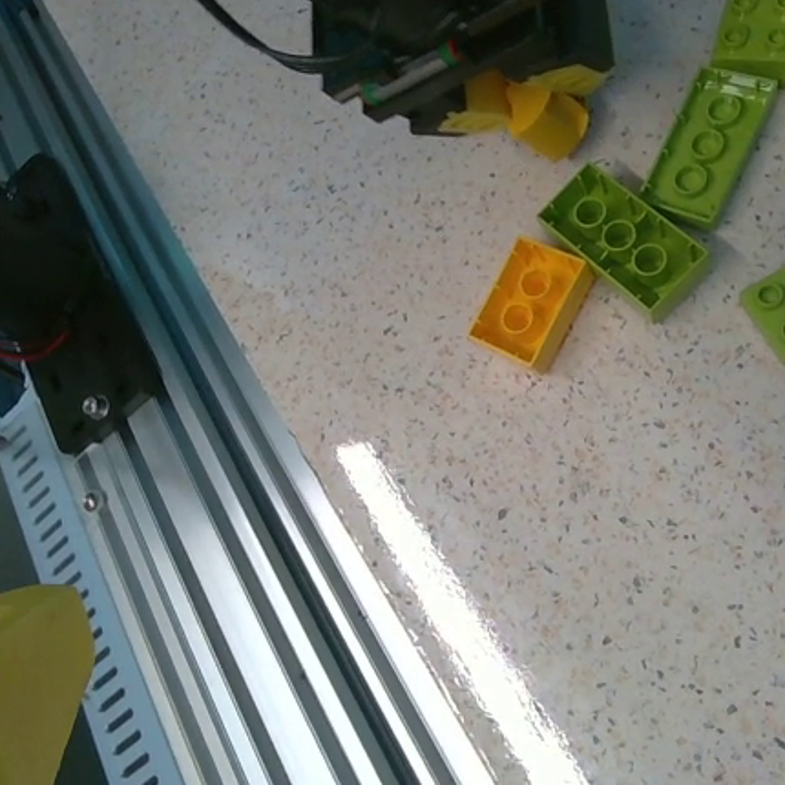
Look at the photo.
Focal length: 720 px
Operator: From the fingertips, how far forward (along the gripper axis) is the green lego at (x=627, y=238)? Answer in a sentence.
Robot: The approach-axis offset between the TCP and the green lego at (x=627, y=238) is 216 mm.
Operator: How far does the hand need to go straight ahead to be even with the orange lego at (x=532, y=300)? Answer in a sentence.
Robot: The fingertips would draw even with the orange lego at (x=532, y=300) after a forward move of 202 mm.
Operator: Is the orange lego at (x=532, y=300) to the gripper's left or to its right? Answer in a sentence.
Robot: Relative to my fingers, the orange lego at (x=532, y=300) is on my right.
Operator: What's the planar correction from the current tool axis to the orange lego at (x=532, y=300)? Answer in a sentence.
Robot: Aligning the claw with the orange lego at (x=532, y=300) in the gripper frame takes 39 mm to the right and 37 mm down.
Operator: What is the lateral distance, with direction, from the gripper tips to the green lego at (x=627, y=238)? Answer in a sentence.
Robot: The arm's lateral step to align the jaws with the green lego at (x=627, y=238) is 78 mm to the right.
